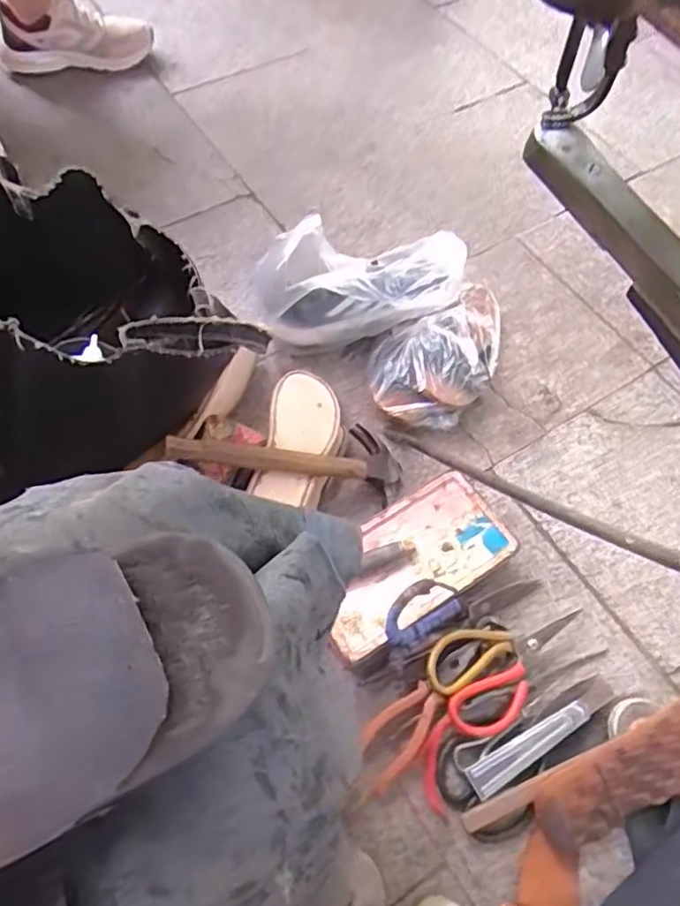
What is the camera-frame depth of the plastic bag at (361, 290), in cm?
80.4
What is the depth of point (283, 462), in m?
0.712
